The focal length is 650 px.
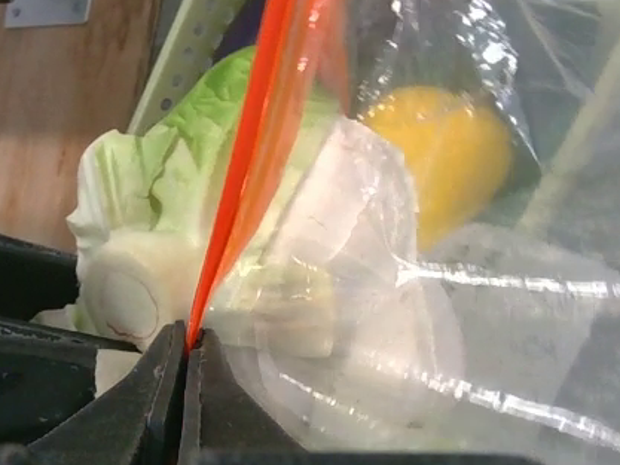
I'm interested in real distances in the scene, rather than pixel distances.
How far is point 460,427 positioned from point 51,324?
0.756ft

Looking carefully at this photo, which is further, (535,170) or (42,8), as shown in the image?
(42,8)

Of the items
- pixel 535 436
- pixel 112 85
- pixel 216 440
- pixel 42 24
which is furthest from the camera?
pixel 42 24

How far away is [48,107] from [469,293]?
1.134 feet

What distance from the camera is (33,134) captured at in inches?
19.39

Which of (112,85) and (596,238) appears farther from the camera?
(112,85)

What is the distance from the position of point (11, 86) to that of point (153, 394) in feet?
1.621

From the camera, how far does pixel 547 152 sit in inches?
13.12

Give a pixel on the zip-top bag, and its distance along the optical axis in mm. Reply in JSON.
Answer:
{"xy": [613, 275], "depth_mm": 316}

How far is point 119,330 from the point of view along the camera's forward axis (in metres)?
0.155

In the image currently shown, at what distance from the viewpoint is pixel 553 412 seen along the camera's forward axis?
1.044ft

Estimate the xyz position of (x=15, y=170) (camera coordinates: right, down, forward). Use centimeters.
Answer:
(-24.0, -5.1, 49.8)

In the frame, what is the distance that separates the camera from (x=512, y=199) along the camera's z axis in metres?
0.333

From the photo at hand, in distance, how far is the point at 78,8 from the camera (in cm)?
48.1

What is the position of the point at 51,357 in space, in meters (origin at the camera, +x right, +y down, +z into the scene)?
(-0.062, 0.030, 0.147)

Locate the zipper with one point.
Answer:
(271, 97)

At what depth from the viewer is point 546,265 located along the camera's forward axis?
328 millimetres

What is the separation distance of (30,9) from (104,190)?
1.386 ft

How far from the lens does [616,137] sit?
32.3cm
